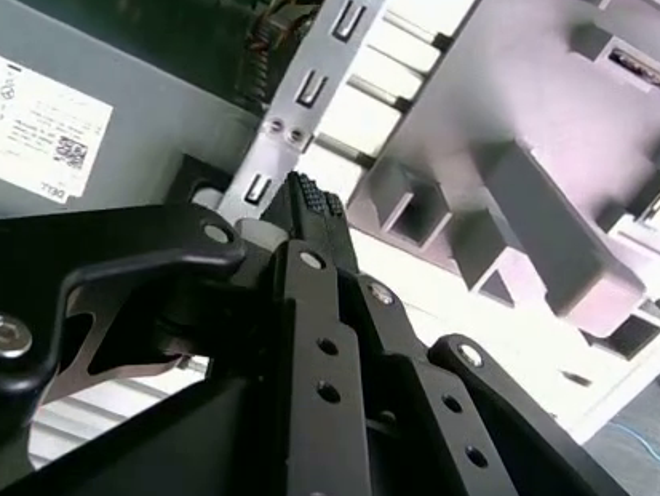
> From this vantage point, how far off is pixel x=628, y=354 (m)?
0.427
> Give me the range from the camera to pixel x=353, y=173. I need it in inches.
15.6
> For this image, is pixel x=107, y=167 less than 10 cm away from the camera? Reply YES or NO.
NO
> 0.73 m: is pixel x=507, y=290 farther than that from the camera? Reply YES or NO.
NO
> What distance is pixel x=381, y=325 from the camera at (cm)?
11.8
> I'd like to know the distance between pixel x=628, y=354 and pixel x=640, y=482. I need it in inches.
68.0
